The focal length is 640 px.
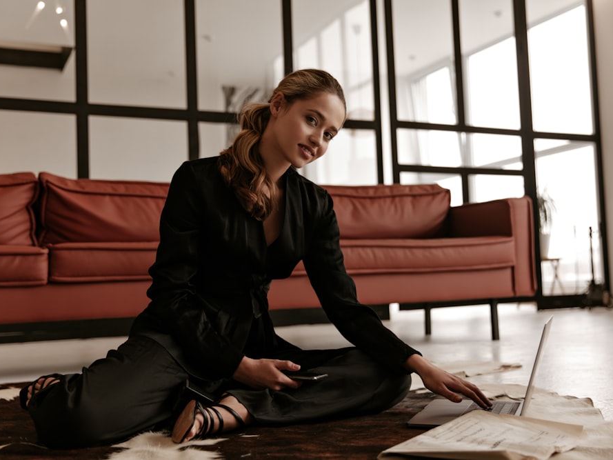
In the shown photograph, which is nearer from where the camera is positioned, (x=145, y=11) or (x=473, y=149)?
(x=145, y=11)

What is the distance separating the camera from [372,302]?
2992mm

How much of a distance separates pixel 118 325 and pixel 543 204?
3935mm

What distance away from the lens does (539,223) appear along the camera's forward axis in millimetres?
5565

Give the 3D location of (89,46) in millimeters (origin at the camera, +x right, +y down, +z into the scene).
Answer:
(-1471, -1246, 4329)

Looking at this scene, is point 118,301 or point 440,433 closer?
point 440,433

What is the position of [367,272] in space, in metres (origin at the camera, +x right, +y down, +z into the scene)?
(0.28, 0.20, 2.96)

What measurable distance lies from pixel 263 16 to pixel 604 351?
340 centimetres

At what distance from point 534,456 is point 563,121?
5.36m

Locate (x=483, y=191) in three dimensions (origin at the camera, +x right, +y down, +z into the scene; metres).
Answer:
(1.49, -0.33, 5.40)

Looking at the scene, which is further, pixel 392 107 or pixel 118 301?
pixel 392 107

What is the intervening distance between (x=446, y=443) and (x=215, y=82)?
12.9 feet

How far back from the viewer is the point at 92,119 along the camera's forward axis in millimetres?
4239

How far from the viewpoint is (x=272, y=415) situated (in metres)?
1.40

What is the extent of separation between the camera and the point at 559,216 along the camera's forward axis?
5.73 metres

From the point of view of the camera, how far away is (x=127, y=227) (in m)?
2.88

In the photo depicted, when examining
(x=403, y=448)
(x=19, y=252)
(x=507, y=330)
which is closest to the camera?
(x=403, y=448)

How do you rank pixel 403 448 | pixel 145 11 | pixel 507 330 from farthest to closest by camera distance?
pixel 145 11
pixel 507 330
pixel 403 448

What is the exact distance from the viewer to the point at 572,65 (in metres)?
5.89

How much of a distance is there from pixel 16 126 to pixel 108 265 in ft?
6.57

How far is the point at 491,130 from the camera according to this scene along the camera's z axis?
5.53 meters

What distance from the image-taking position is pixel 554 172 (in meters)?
5.76

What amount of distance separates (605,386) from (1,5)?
4074 millimetres
